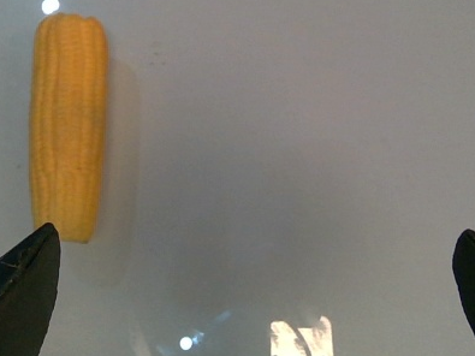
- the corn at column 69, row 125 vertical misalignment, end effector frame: down: 0.076 m
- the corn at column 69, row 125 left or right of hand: left
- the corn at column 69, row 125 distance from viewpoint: 0.303 m
